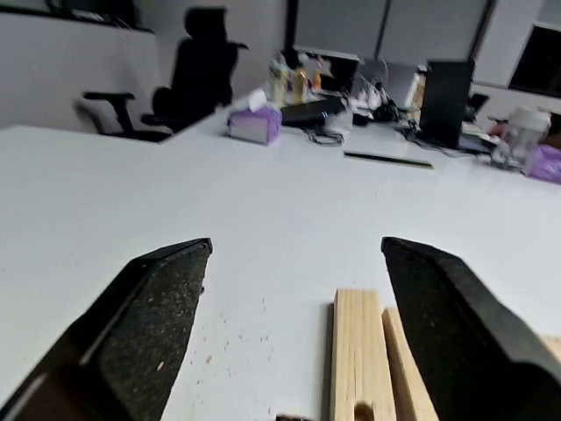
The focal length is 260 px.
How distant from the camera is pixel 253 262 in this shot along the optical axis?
27.3 cm

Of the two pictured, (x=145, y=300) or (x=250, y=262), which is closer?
(x=145, y=300)

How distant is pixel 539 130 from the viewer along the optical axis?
64.5cm

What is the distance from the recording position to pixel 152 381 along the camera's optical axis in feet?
0.20

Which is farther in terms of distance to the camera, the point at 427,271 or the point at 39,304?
the point at 39,304

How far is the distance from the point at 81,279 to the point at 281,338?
0.582ft

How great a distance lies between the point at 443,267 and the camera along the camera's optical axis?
6.6 cm

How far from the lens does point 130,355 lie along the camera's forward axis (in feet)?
0.18

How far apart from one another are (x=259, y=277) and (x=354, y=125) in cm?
88.8

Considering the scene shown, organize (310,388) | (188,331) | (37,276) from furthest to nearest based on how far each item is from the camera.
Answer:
(37,276) → (310,388) → (188,331)

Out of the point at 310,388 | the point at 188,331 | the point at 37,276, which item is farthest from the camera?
the point at 37,276

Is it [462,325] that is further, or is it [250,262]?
[250,262]

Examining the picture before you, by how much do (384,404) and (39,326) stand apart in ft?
0.77

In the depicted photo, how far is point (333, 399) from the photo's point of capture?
0.16 metres

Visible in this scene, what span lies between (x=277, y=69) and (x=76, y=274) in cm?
111.5

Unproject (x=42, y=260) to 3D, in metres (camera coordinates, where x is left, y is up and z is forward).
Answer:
(0.222, -0.029, 0.238)

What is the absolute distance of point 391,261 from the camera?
0.09 m

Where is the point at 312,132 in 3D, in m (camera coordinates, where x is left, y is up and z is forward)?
(-0.069, 0.295, 0.815)

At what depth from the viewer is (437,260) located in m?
0.07

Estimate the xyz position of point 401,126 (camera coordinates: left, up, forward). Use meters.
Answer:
(-0.445, 0.406, 1.069)

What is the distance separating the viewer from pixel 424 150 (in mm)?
786

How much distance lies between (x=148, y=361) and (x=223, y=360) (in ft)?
0.44

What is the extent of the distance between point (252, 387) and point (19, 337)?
0.526ft
